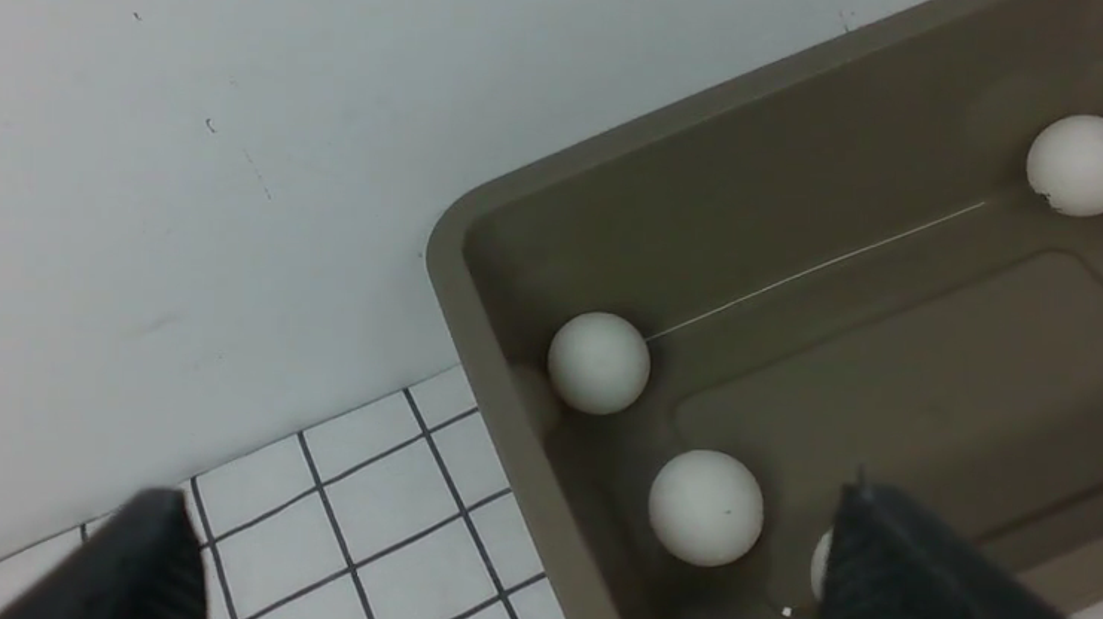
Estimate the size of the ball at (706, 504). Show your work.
True span ~ 3.9 cm
Opposite edges: (706, 450), (706, 566)
Apparent span = 566 - 450 = 116 px
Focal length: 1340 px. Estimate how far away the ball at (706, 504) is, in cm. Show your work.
Depth = focal length * true span / apparent span = 1340 * 3.9 / 116 = 45.1 cm
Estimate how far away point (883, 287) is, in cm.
53.5
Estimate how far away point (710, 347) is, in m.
0.53
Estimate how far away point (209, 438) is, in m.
0.55
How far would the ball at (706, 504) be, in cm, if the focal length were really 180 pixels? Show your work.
Depth = focal length * true span / apparent span = 180 * 3.9 / 116 = 6.1 cm
